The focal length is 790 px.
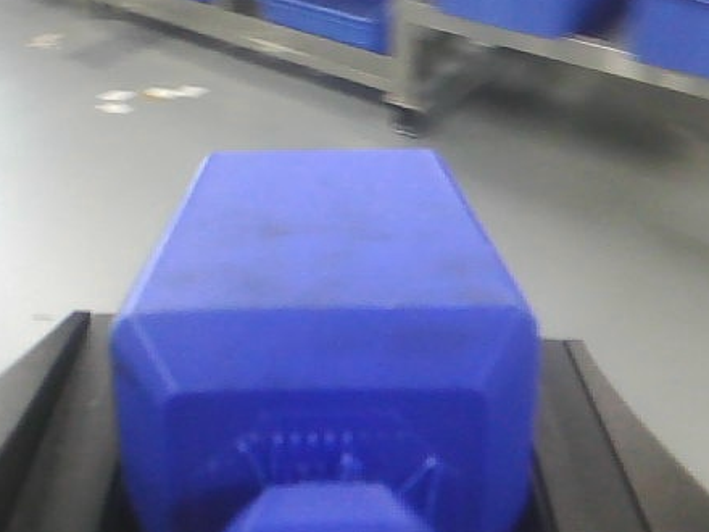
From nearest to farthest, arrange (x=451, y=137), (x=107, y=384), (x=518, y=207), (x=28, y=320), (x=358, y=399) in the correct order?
(x=358, y=399) → (x=107, y=384) → (x=28, y=320) → (x=518, y=207) → (x=451, y=137)

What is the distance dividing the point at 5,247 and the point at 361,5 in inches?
50.02

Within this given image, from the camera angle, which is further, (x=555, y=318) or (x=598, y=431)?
(x=555, y=318)

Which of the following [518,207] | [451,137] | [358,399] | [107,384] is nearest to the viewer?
[358,399]

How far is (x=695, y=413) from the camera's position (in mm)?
1432

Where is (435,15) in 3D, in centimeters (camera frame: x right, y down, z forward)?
(19.5, -60.2, 188.5)

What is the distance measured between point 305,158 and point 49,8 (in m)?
3.003

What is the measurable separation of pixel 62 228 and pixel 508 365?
1.862 meters

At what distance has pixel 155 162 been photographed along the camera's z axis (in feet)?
6.660

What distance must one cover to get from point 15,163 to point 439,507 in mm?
2142

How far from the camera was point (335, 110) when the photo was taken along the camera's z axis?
7.393ft

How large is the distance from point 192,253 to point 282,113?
7.170 ft

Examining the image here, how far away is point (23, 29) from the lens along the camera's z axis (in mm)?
2659

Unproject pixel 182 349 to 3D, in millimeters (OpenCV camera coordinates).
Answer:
(-18, 9, 85)

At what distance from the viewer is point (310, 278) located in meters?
0.096

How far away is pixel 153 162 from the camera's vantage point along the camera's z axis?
79.92 inches

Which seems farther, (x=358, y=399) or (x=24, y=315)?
(x=24, y=315)

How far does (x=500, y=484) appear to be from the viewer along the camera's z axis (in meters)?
0.088

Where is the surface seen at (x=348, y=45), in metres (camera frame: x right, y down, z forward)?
(-0.015, -0.609, 2.162)

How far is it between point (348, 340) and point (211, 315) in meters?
0.016

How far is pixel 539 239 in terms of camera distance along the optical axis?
180.5 centimetres

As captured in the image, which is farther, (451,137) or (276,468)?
(451,137)

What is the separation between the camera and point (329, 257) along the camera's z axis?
0.329ft
